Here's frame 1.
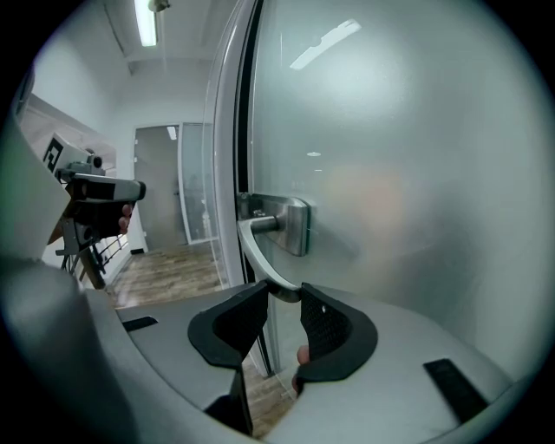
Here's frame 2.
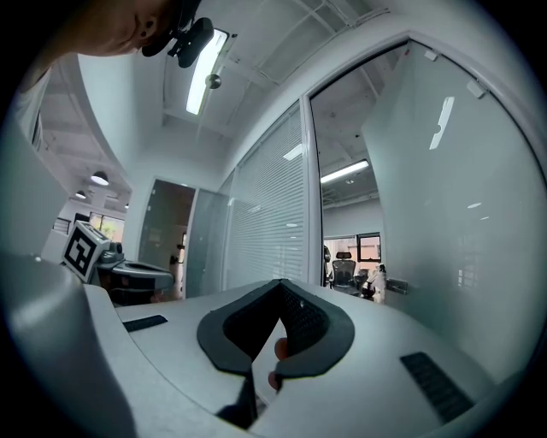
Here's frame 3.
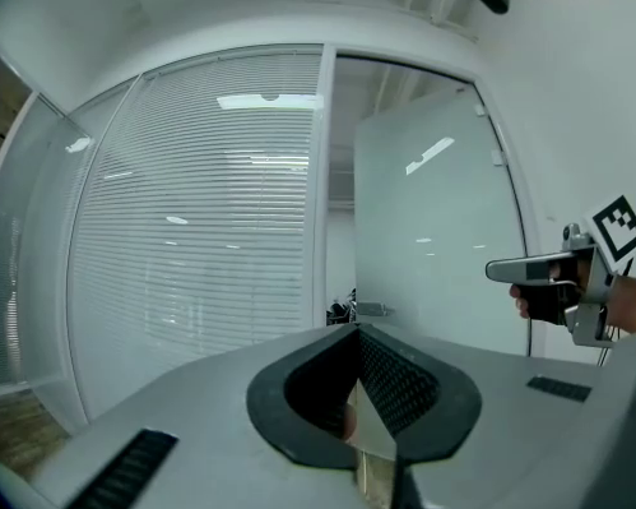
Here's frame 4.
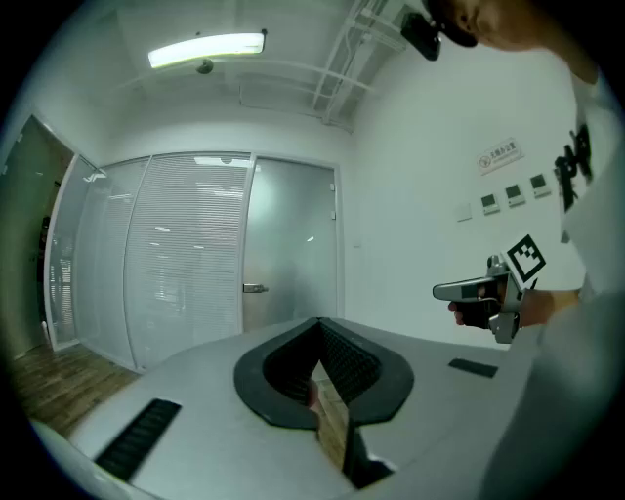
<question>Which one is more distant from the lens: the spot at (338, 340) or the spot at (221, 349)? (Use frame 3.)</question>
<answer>spot at (221, 349)</answer>
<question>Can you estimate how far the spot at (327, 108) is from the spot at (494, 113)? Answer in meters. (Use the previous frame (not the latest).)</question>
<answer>0.91</answer>
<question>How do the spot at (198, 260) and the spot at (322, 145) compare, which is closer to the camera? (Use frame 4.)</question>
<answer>spot at (198, 260)</answer>
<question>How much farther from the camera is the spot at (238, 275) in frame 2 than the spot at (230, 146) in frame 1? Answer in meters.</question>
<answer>0.79</answer>
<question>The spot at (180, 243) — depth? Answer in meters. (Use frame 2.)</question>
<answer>2.02</answer>
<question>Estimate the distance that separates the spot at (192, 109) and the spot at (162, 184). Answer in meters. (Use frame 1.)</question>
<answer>1.42</answer>
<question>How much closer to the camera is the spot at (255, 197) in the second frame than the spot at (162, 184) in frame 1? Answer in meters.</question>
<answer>0.80</answer>
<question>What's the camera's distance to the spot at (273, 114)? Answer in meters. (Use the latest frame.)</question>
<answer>1.37</answer>
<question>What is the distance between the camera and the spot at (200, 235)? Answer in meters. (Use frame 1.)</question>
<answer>2.24</answer>
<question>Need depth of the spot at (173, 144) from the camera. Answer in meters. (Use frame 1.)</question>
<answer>1.70</answer>
